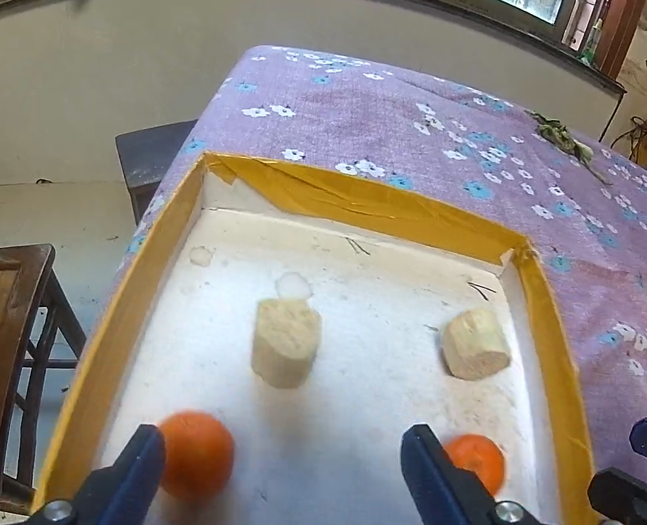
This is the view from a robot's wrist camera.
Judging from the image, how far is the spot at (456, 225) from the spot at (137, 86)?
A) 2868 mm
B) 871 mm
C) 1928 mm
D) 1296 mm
D)
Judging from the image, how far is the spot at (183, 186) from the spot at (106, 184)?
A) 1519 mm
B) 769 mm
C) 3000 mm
A)
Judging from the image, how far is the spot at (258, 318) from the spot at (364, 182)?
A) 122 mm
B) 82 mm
A)
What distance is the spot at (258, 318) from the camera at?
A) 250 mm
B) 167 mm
B)
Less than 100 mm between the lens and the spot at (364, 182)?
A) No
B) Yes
A)
